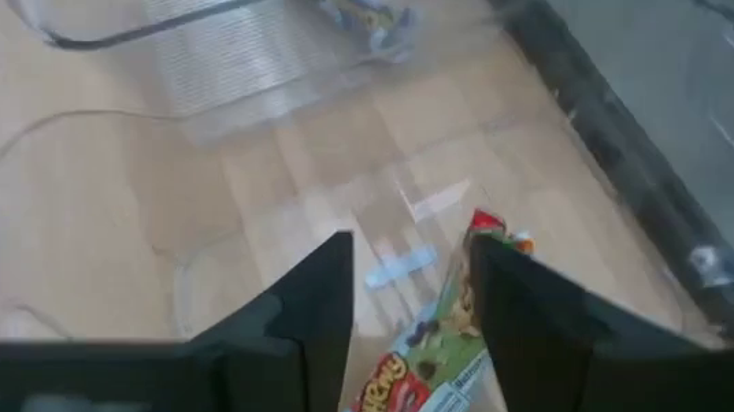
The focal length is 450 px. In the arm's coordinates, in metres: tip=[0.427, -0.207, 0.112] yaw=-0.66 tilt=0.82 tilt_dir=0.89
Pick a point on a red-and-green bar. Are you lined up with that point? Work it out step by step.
Red-and-green bar: at (433, 362)
Spot straight below the gripper: (387, 334)
Offset right in the picture ≈ 0.018 m
Offset up in the picture ≈ -0.015 m
Picture right, in the arm's axes = (cos(yaw), sin(yaw)) = (cos(-0.66), sin(-0.66)) = (0.790, -0.613)
Picture up, in the arm's axes = (-sin(yaw), cos(yaw)) = (0.613, 0.790)
Move = offset right · picture right + offset up · picture up = 0.018 · (0.790, -0.613) + (-0.015) · (0.613, 0.790) = (0.005, -0.023) m
Target = tip + move = (0.427, -0.207) + (0.005, -0.023) = (0.432, -0.230) m
Length of the move = √(0.005² + (-0.023)²) = 0.024 m
Lined up (within 0.02 m)? 0.024 ≥ 0.02, so no
